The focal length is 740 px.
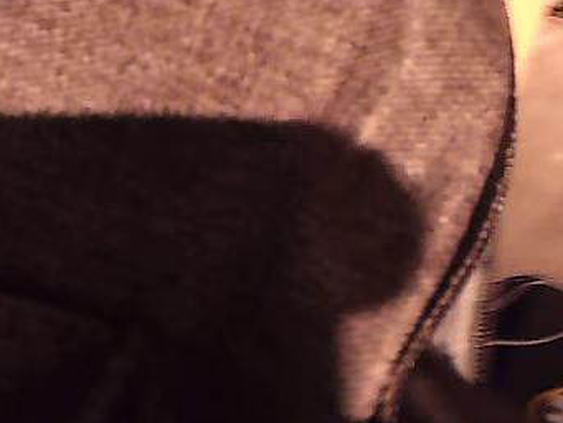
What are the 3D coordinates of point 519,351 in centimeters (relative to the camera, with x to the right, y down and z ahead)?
(32.3, 18.9, 105.2)

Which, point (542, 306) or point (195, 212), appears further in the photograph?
point (542, 306)

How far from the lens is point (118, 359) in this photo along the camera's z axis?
0.375 ft

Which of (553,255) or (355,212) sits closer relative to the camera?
(355,212)

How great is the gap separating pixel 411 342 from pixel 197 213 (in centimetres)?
3.7

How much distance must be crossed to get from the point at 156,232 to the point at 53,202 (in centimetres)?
1.6

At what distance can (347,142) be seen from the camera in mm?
116

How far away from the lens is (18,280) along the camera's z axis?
0.11 m

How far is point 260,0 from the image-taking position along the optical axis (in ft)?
0.47

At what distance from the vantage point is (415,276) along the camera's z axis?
11.2cm

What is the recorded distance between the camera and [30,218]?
112 mm

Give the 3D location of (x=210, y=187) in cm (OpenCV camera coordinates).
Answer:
(-1.1, -0.4, 11.6)

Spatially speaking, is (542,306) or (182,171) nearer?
(182,171)

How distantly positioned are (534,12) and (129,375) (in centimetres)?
29.2

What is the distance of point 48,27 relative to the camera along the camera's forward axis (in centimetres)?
13.6

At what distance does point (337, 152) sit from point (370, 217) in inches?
0.44

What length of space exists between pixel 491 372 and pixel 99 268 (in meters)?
1.00

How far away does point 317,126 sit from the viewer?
0.12 m

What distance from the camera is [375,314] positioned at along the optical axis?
0.365ft

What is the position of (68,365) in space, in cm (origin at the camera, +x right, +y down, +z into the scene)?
(-3.2, 2.3, 11.3)
